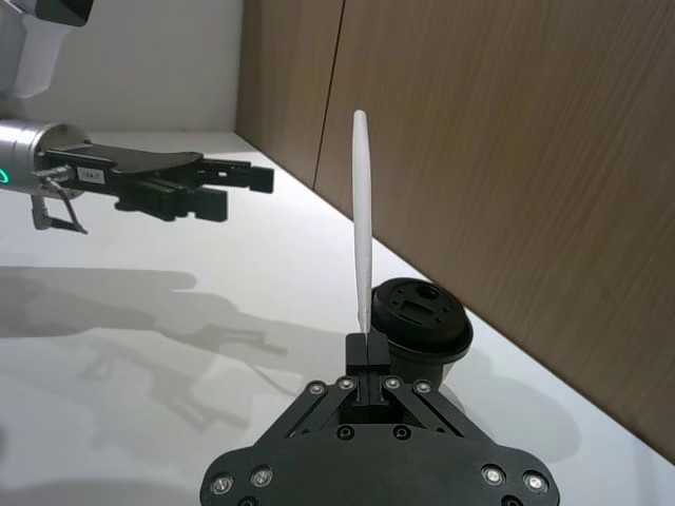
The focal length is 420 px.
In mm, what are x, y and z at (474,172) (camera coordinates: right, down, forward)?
(155, -93, 477)

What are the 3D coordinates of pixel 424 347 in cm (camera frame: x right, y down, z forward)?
(6.0, 6.6, 29.1)

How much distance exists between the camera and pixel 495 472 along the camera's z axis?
0.367ft

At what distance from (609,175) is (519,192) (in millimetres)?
88

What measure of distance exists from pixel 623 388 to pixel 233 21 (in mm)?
901

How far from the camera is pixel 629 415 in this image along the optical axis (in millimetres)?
388

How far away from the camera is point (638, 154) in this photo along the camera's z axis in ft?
1.12

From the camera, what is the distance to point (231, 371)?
1.196 ft

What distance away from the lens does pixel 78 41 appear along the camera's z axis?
734mm

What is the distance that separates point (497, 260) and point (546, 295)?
6.6 cm

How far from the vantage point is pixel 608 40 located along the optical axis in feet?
1.13

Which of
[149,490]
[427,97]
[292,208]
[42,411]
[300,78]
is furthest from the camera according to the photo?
[300,78]

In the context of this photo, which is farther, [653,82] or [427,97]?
[427,97]

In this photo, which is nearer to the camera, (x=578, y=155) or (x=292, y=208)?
(x=578, y=155)

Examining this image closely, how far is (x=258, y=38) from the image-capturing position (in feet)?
2.70

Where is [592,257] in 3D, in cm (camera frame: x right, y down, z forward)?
(23.8, 0.4, 38.8)

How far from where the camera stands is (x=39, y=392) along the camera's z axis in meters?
0.32

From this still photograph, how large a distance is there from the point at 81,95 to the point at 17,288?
0.53 metres

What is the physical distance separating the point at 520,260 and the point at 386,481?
39.1cm

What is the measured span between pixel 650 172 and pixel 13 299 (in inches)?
22.88

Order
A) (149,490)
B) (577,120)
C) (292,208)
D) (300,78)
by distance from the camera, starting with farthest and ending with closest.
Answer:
1. (300,78)
2. (292,208)
3. (577,120)
4. (149,490)

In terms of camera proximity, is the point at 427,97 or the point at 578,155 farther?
the point at 427,97

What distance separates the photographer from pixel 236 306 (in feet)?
1.45
